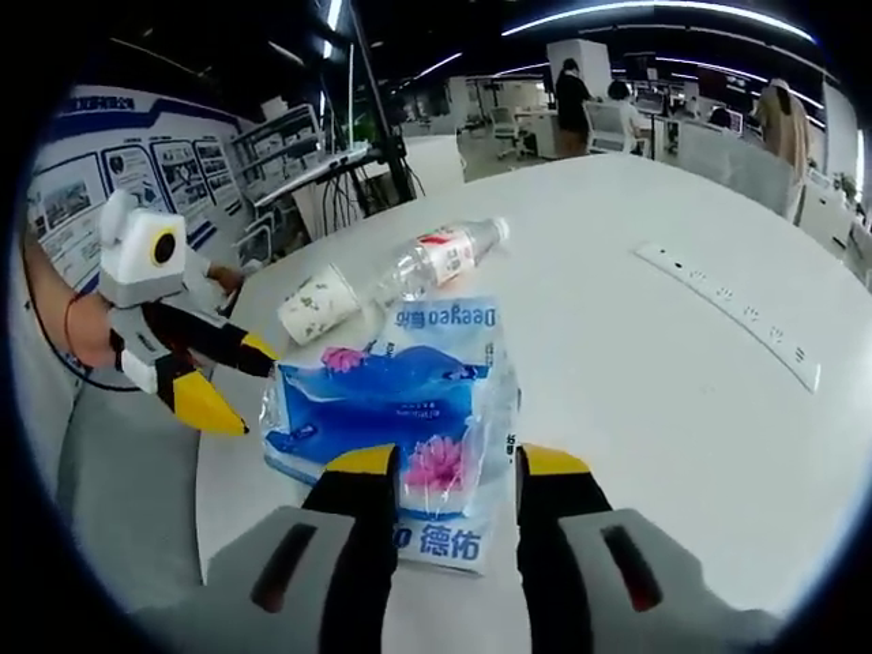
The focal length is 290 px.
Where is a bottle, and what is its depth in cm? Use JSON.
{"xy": [440, 255], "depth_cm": 29.3}
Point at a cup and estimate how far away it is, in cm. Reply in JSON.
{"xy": [322, 303], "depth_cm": 27.2}
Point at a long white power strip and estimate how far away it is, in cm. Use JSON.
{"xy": [676, 266], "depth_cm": 26.7}
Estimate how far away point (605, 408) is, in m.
0.175
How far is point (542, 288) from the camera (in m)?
0.287
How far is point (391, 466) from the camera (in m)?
0.089
